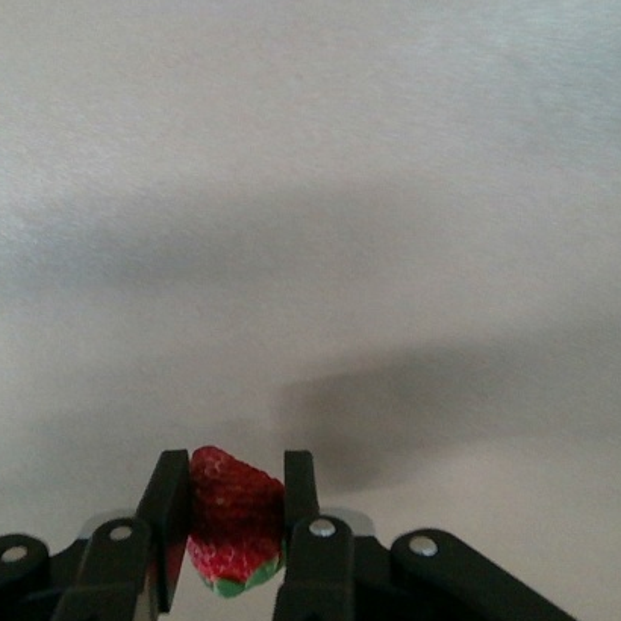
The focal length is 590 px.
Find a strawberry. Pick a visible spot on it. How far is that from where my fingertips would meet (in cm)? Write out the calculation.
Where the fingertips would meet: at (236, 482), depth: about 16.4 cm
Strawberry: at (235, 538), depth: about 14.9 cm
Forward = object depth - fingertip depth = 14.9 - 16.4 = -1.5 cm
Right of the fingertips: about 0.1 cm
Down from the fingertips: about 0.9 cm
Straight-line distance = sqrt(forward^2 + right^2 + down^2) = sqrt((-1.5)^2 + 0.1^2 + 0.9^2) = 1.8 cm
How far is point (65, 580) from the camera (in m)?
0.109
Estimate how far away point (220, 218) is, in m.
0.181
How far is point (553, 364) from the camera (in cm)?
17.5
